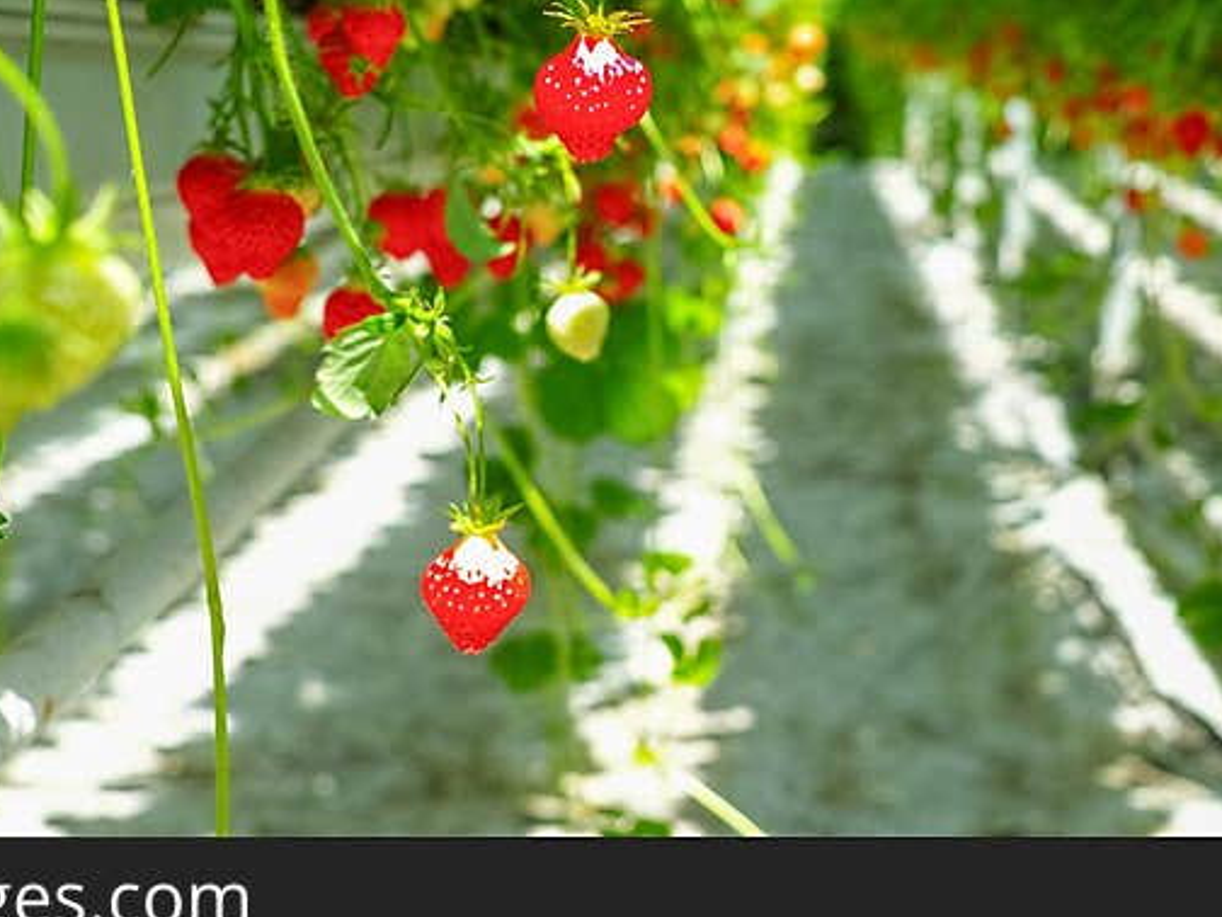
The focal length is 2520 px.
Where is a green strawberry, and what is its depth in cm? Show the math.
Pixel: (42, 306)
Edges: (6, 430), (103, 190)
Size in pixels = √((103 - 6)² + (430 - 190)²) = 259 px
True size ≈ 3.3 cm
Depth = focal length × true size / size in pixels = 2520 × 3.3 / 259 = 32.1 cm
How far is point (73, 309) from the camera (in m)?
0.323
